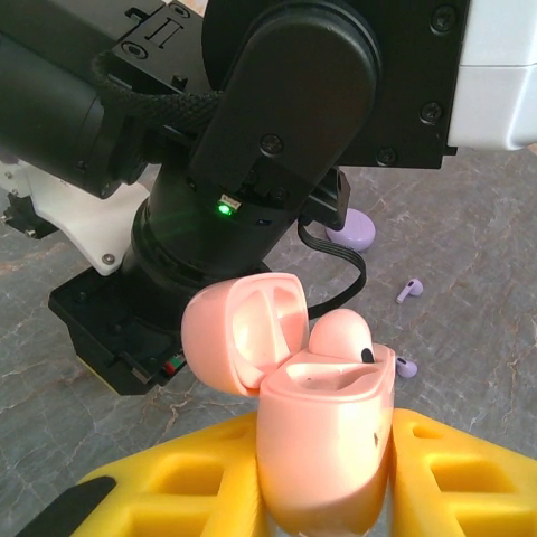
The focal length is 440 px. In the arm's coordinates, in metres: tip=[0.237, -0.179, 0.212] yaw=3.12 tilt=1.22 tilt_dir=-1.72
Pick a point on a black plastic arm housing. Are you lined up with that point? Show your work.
Black plastic arm housing: at (166, 46)
Spot straight below the gripper: (329, 432)
Gap right in the picture ≈ -0.060 m
Gap up in the picture ≈ 0.105 m
Picture right, in the arm's axes = (cos(yaw), sin(yaw)) = (cos(3.12), sin(3.12)) = (-1.000, 0.022)
Picture up, in the arm's axes = (-sin(yaw), cos(yaw)) = (-0.022, -1.000)
Move = gap right · picture right + gap up · picture up = -0.060 · (-1.000, 0.022) + 0.105 · (-0.022, -1.000) = (0.058, -0.106) m
Goal = tip + move = (0.237, -0.179) + (0.058, -0.106) = (0.295, -0.285) m
Distance to move = √(0.058² + (-0.106)²) = 0.121 m
Lined up (within 0.02 m)? 0.121 ≥ 0.02, so no
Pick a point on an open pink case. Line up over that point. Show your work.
Open pink case: at (319, 463)
Spot straight below the gripper: (329, 432)
Gap right in the picture ≈ -0.010 m
Gap up in the picture ≈ -0.015 m
Picture right, in the arm's axes = (cos(yaw), sin(yaw)) = (cos(3.12), sin(3.12)) = (-1.000, 0.022)
Picture up, in the arm's axes = (-sin(yaw), cos(yaw)) = (-0.022, -1.000)
Move = gap right · picture right + gap up · picture up = -0.010 · (-1.000, 0.022) + (-0.015) · (-0.022, -1.000) = (0.010, 0.015) m
Goal = tip + move = (0.237, -0.179) + (0.010, 0.015) = (0.247, -0.164) m
Distance to move = √(0.010² + 0.015²) = 0.018 m
Already lined up (within 0.02 m)? 0.018 < 0.02, so yes
